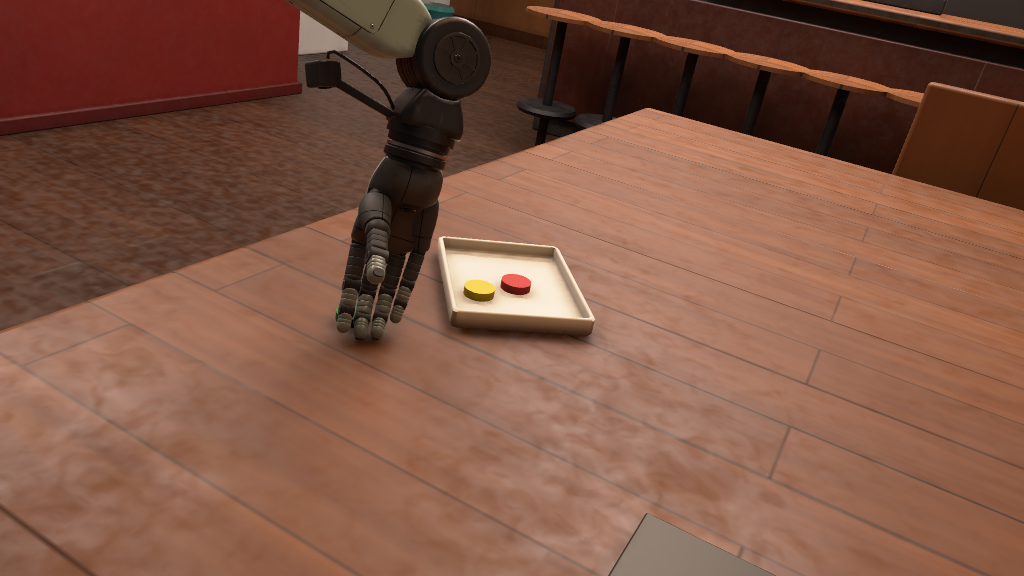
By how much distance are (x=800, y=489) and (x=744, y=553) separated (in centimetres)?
11.4

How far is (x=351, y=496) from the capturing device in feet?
1.836

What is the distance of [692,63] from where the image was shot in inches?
145.72

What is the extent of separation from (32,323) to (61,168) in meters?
2.617

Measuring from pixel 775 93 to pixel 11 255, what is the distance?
3400mm

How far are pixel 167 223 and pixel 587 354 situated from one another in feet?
7.373

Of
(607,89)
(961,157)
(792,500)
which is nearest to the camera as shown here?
(792,500)

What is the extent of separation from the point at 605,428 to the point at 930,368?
477mm

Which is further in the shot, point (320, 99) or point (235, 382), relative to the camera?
point (320, 99)

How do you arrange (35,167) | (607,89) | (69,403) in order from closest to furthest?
(69,403)
(35,167)
(607,89)

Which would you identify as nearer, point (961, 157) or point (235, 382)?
point (235, 382)

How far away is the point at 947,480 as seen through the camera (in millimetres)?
708

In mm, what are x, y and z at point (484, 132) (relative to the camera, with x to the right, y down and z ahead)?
(-161, -909, 4433)

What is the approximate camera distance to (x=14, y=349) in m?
0.649

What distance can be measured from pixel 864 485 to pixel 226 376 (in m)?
0.575

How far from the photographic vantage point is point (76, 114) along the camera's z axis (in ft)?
10.971

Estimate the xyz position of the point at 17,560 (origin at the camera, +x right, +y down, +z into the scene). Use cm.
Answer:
(-30.2, 16.7, 46.3)

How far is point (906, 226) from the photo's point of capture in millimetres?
1451

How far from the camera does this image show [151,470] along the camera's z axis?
1.802 ft

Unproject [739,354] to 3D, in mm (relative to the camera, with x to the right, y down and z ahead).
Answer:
(259, 76, 864)

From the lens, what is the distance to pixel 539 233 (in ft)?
3.600

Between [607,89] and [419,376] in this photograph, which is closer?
[419,376]

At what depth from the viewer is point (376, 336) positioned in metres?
0.753
